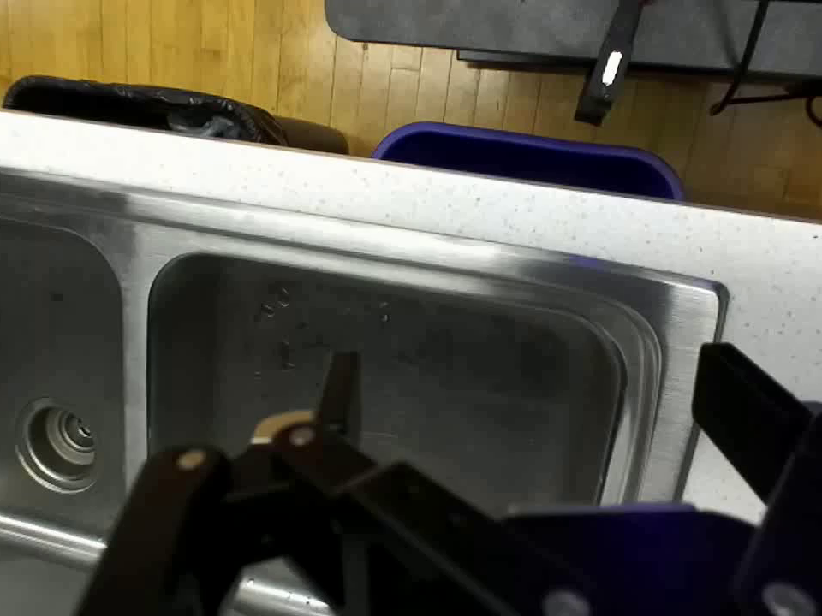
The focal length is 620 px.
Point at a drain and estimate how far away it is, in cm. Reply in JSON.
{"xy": [56, 447], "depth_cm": 71.5}
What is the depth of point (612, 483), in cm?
43.5
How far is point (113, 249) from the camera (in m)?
0.477
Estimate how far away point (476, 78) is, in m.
1.287
